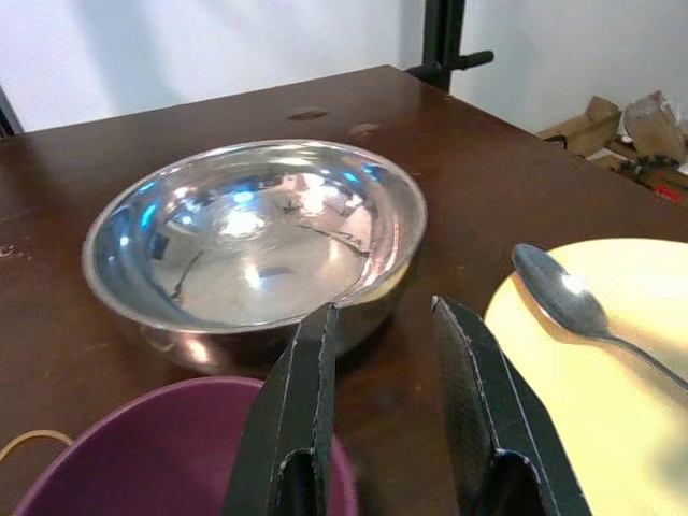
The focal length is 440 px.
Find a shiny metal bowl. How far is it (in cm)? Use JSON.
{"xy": [228, 244], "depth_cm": 28.9}
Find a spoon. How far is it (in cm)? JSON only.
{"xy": [562, 295], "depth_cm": 25.4}
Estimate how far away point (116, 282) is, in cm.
22.6
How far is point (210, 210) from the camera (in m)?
0.291
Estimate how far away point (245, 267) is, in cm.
28.1
